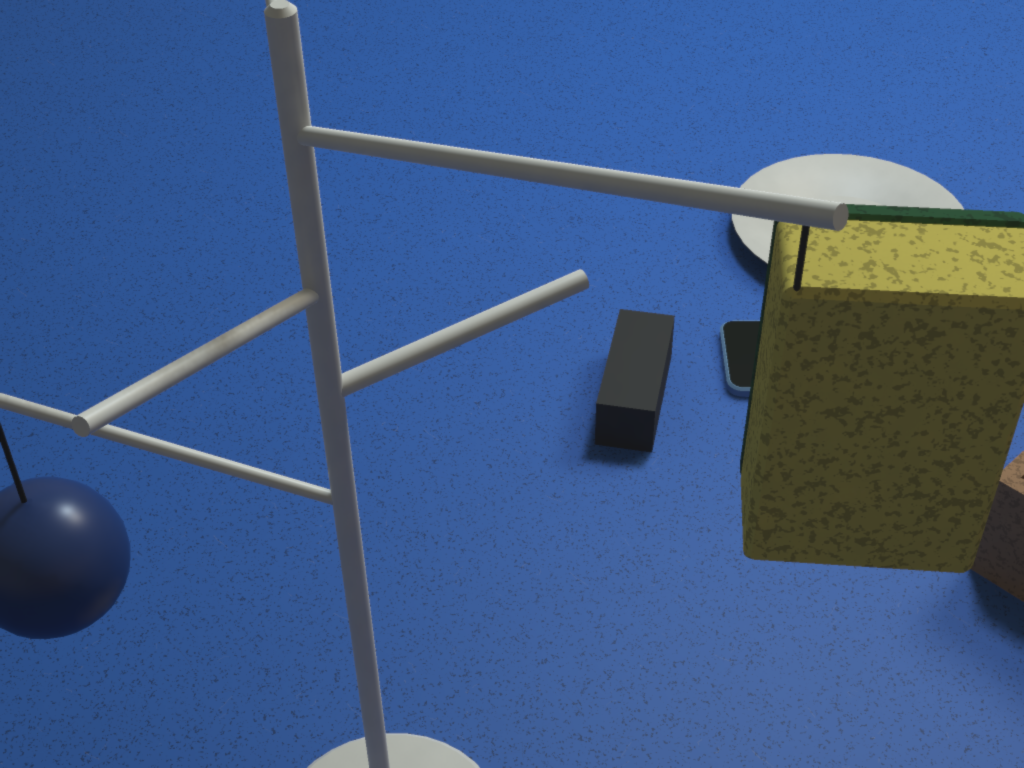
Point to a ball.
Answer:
(59,558)

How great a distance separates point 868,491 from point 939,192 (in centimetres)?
79.4

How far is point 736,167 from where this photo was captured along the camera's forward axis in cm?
116.7

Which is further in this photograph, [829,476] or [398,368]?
[398,368]

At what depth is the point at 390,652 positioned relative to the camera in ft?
2.644

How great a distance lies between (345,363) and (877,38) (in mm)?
638

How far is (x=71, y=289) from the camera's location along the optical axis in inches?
41.64

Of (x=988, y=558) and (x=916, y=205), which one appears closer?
(x=988, y=558)

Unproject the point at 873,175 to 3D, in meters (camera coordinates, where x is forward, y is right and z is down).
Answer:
(1.133, 0.285, -0.164)

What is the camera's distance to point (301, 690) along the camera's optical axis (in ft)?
2.583

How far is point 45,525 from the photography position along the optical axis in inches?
22.29

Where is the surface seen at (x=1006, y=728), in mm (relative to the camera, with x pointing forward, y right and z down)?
(763, 263, 183)

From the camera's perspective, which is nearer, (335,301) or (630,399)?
(630,399)

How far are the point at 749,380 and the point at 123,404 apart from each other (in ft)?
2.062

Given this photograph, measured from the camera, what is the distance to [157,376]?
40.5 centimetres

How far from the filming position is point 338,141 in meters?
0.424

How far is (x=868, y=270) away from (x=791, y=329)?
0.073 ft

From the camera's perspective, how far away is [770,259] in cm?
36.3
